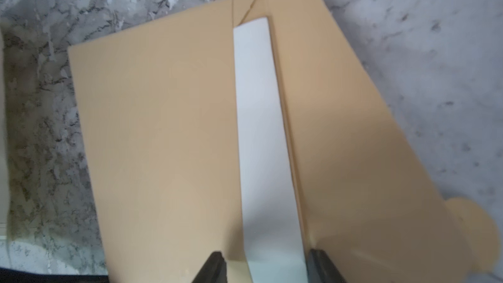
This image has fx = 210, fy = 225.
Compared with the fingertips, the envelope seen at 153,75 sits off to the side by 0.06 meters to the left.
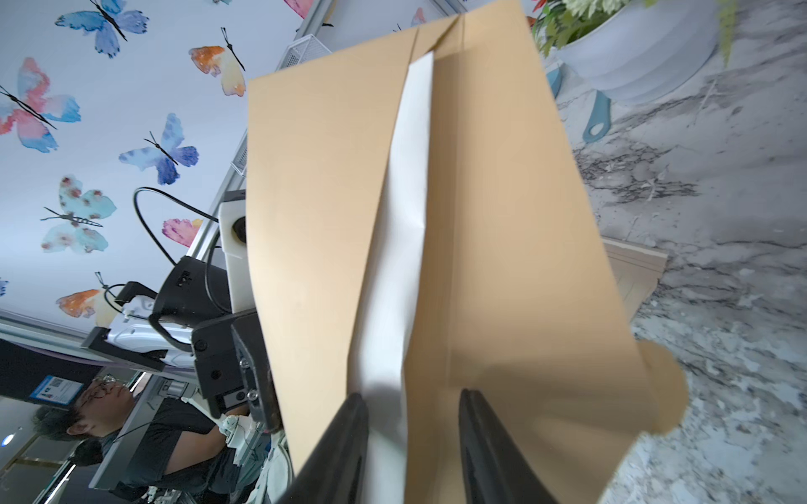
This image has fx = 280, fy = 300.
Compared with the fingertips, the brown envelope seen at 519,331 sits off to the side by 0.03 meters to the right.
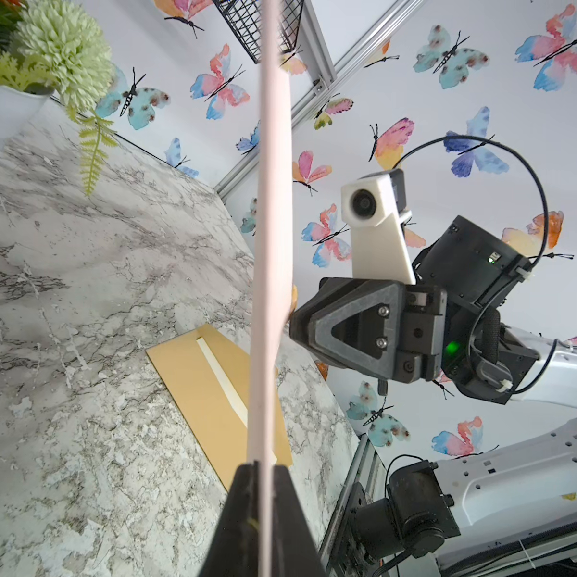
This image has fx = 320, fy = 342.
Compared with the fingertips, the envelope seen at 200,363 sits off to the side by 0.08 meters to the left.
